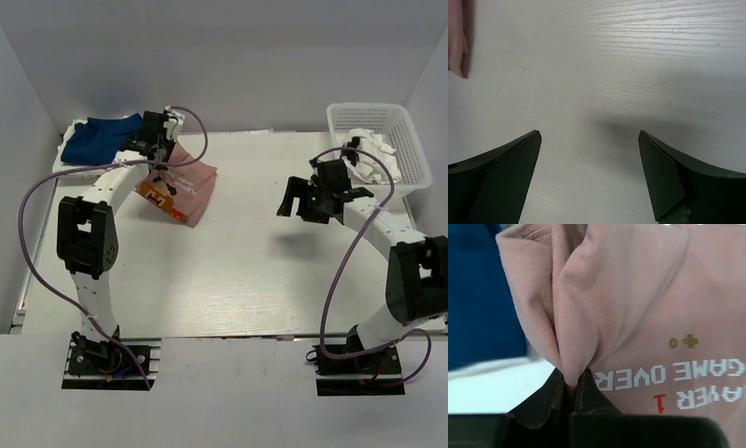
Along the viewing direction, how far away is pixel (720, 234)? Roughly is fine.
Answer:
roughly 19 centimeters
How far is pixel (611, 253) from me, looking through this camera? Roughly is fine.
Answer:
roughly 14 centimeters
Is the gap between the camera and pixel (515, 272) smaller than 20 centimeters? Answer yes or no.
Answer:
yes
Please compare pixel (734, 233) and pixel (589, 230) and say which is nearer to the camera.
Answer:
pixel (589, 230)
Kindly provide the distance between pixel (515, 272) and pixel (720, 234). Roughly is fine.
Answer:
roughly 16 centimeters
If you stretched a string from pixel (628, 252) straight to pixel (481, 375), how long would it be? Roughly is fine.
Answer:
roughly 27 centimeters
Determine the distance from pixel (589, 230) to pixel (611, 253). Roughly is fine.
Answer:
roughly 2 centimeters
